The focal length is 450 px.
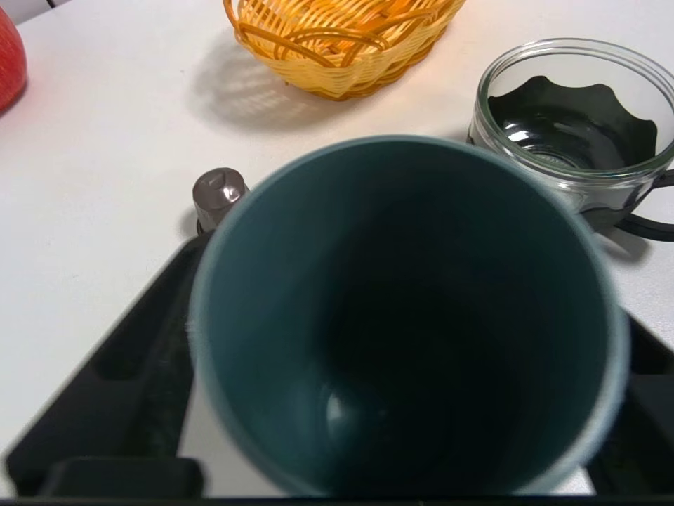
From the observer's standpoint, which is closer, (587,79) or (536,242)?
(536,242)

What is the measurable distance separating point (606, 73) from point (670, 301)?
97mm

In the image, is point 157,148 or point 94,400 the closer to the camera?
point 94,400

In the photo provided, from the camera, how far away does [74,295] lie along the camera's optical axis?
0.662 ft

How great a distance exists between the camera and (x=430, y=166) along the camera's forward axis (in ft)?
0.303

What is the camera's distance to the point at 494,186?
0.089 metres

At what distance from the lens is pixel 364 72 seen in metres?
0.234

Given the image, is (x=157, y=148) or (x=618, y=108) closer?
(x=618, y=108)

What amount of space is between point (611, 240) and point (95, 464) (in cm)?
20.6

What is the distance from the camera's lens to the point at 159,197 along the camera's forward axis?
229 millimetres

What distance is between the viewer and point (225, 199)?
0.636 feet

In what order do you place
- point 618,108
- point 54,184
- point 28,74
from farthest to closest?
point 28,74
point 54,184
point 618,108

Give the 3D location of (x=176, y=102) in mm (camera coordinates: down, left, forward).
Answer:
(-89, 96, 267)

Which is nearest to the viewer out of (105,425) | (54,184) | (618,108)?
(105,425)

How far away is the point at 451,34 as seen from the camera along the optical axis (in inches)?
11.17

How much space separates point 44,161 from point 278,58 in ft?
0.481

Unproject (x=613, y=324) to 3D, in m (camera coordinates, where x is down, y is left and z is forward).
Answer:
(0.011, -0.044, 0.072)

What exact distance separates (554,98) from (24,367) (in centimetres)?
25.9

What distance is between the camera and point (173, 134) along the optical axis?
0.831 feet

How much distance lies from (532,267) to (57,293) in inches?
7.93

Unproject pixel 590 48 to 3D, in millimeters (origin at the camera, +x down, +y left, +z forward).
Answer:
(-85, -106, 190)

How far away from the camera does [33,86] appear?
28.6 centimetres

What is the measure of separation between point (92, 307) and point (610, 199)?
0.213 m
